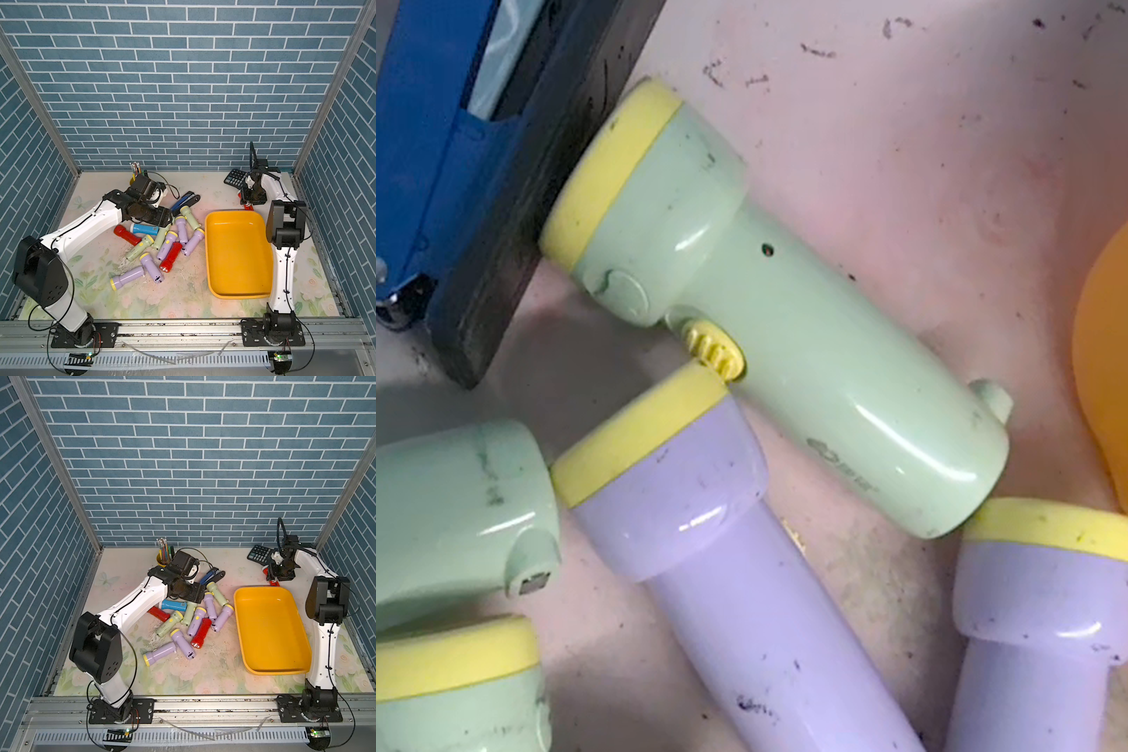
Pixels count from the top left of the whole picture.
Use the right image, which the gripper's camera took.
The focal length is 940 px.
Q: Looking at this photo, what's the depth of the spot at x=519, y=29? Tell me briefly.
A: Around 23.0 cm.
Q: If you measured straight from the spot at x=571, y=530 to the spot at x=679, y=739 with a ruler, what would you get? Tell me briefly.
A: Looks like 5.8 cm.
Q: How far is the spot at x=679, y=739 from where the picture was taken? Tell me briefly.
A: Depth: 23.1 cm.
